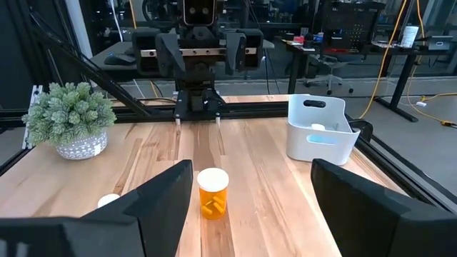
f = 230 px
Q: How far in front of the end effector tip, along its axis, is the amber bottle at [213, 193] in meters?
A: About 0.173m
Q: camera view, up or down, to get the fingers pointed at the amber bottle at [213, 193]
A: Down
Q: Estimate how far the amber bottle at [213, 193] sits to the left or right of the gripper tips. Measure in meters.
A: Left 0.040m
